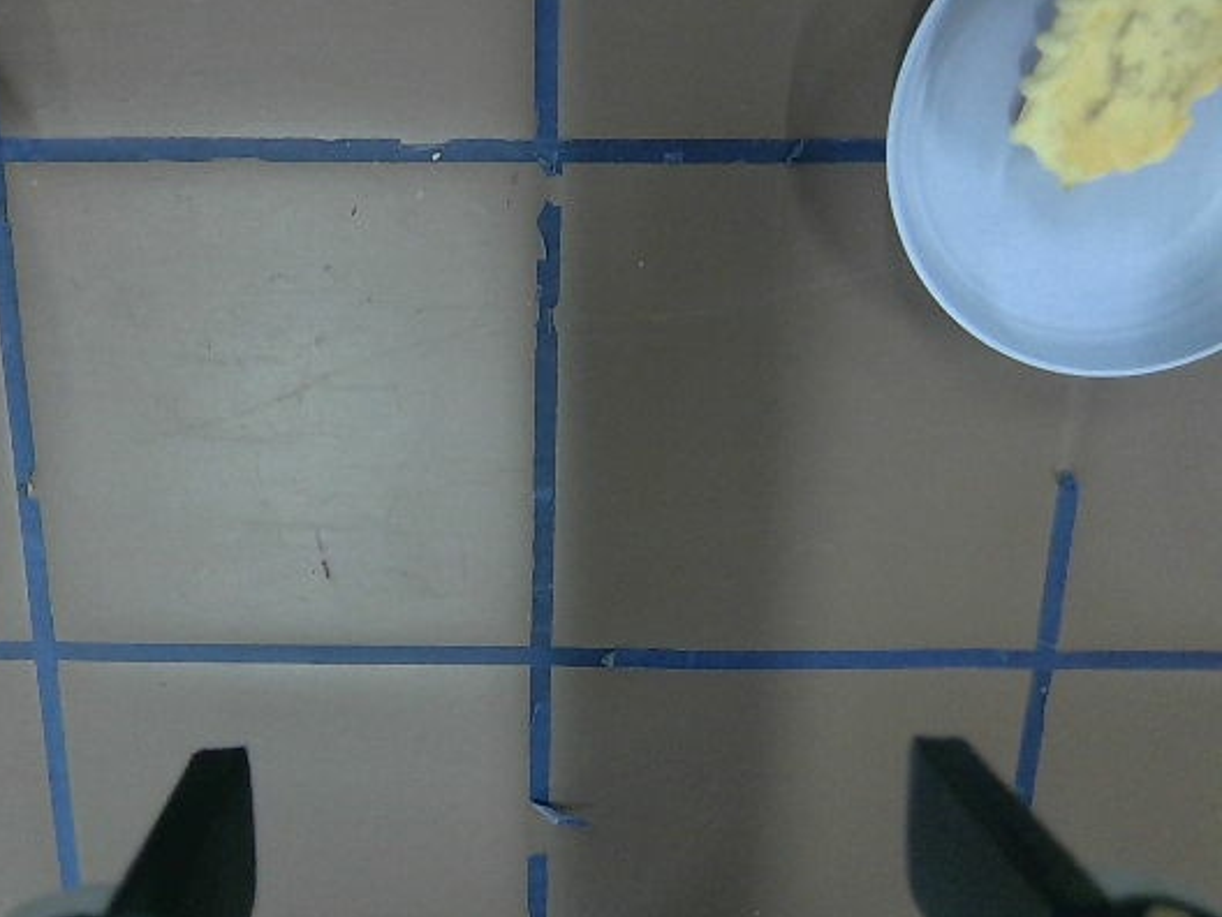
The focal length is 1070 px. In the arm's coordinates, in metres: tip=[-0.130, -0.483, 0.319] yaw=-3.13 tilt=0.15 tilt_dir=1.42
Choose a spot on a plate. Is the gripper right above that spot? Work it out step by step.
Plate: pixel (1095, 276)
Where the gripper would land: (533, 324)
Error right in the image ≈ 0.245 m
Error up in the image ≈ 0.021 m
Image right, in the arm's axes = (cos(yaw), sin(yaw)) = (cos(-3.13), sin(-3.13)) = (-1.000, -0.012)
Image up, in the arm's axes = (-sin(yaw), cos(yaw)) = (0.012, -1.000)
Move = error right × image right + error up × image up = 0.245 × (-1.000, -0.012) + 0.021 × (0.012, -1.000) = (-0.245, -0.024) m
New position = tip + move = (-0.130, -0.483) + (-0.245, -0.024) = (-0.375, -0.507) m
Length of the move = √((-0.245)² + (-0.024)²) = 0.246 m
Lined up (within 0.02 m)? 0.246 ≥ 0.02, so no
